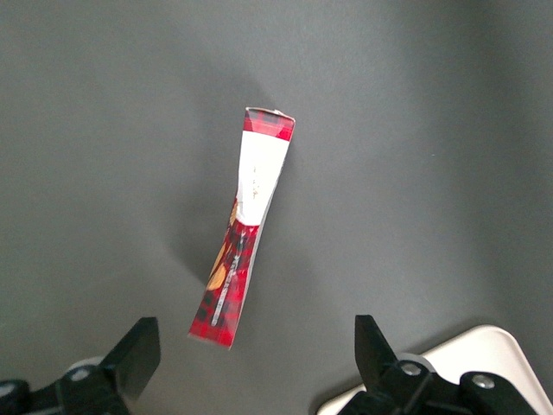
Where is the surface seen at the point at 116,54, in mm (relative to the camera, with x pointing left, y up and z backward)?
(175, 170, -357)

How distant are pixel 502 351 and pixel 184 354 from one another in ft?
1.281

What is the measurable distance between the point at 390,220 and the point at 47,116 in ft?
1.322

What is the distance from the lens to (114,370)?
0.112 metres

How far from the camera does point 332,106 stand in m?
0.360

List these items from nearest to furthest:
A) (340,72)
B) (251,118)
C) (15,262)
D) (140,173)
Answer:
(251,118) < (340,72) < (140,173) < (15,262)

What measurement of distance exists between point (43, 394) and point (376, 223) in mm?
337

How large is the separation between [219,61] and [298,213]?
0.184 m

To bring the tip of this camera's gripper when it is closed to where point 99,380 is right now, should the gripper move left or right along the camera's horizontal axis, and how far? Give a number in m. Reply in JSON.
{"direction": "left", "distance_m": 0.042}

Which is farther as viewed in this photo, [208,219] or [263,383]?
[263,383]

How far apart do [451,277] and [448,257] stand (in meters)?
0.025

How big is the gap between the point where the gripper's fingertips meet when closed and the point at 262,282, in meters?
0.238

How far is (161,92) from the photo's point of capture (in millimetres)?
363

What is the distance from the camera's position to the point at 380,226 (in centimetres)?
38.2

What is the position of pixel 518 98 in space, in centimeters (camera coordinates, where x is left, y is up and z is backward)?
(-25.4, 12.1, -35.3)

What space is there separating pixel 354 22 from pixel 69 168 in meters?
0.352

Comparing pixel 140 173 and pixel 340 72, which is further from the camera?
pixel 140 173

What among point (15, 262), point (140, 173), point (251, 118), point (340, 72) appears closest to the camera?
point (251, 118)

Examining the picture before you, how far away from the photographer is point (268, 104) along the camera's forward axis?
362 millimetres

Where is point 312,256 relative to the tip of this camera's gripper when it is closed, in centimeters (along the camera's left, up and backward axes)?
(-5.1, 0.1, -22.8)

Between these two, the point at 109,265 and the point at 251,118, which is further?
the point at 109,265

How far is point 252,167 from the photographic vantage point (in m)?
0.271

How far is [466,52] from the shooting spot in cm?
34.6

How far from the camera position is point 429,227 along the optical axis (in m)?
0.381

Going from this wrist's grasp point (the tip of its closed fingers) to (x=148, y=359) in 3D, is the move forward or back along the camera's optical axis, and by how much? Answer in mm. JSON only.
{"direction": "back", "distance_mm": 26}

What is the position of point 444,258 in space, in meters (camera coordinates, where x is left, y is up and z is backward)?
(-0.192, -0.053, -0.387)

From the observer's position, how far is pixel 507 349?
403mm
